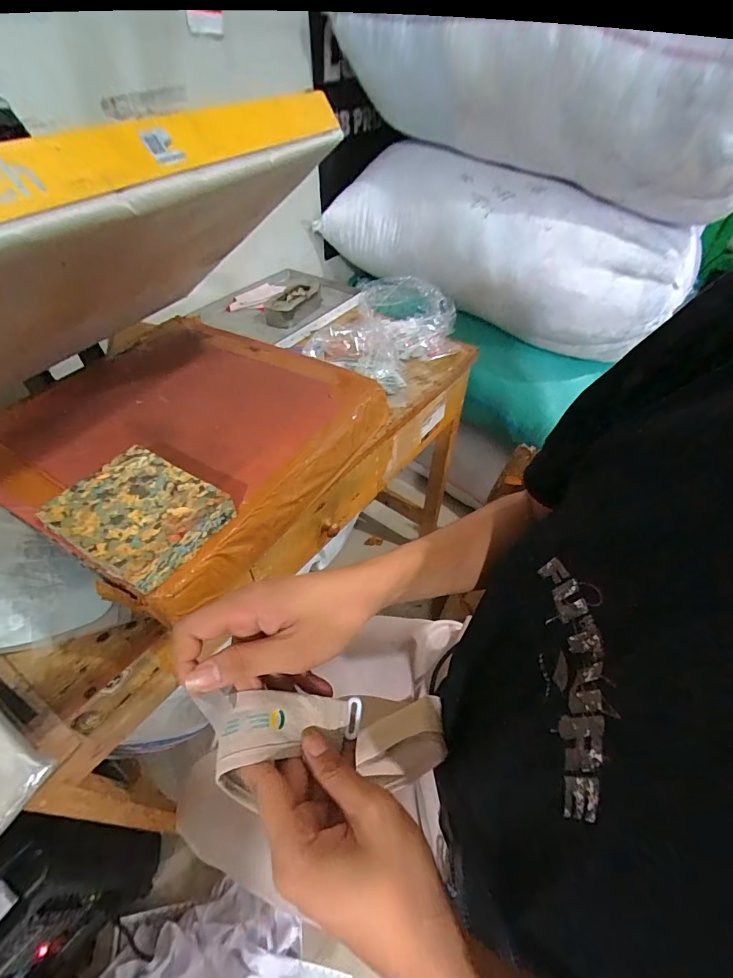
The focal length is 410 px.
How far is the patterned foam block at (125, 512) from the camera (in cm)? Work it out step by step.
Opposite edges: (87, 564), (187, 471)
Real size ≈ 12.6 cm
Size in the image = √((187 − 87)² + (564 − 471)²) = 137 px
Depth = focal length × real size ÷ size in the image = 410 × 12.6 ÷ 137 = 37.7 cm
